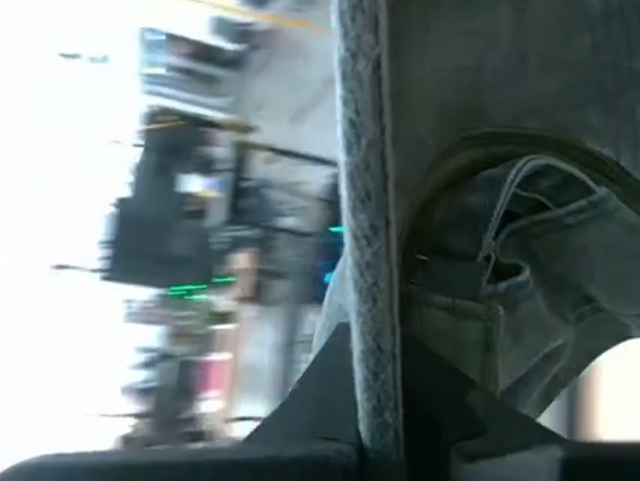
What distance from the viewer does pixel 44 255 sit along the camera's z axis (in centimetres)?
347.0

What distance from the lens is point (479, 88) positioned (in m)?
0.124

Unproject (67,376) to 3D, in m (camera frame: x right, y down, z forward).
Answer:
(-1.827, 0.978, 3.459)

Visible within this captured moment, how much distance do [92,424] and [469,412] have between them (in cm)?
403.2

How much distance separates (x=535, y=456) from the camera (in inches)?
1.53

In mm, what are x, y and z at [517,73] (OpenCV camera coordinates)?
(51, -43, 127)

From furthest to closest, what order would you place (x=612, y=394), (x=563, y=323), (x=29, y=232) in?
(x=29, y=232) → (x=612, y=394) → (x=563, y=323)

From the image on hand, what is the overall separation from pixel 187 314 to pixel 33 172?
1499mm

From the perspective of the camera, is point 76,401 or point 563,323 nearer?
point 563,323

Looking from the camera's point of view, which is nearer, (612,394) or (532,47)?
(532,47)

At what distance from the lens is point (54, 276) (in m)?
3.486

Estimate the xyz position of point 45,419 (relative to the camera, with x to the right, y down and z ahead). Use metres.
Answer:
(-1.957, 1.278, 3.401)

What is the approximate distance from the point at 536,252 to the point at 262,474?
0.125 meters

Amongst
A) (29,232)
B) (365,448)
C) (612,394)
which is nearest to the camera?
(365,448)

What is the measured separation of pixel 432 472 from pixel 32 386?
13.248ft

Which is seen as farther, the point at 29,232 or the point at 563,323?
the point at 29,232

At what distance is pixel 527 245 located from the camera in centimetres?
13.9

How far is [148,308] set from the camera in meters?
3.678

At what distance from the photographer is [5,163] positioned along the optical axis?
11.225ft

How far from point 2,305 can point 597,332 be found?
3973 millimetres

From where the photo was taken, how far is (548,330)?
0.145 metres

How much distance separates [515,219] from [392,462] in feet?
0.290

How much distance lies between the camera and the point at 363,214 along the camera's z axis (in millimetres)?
71
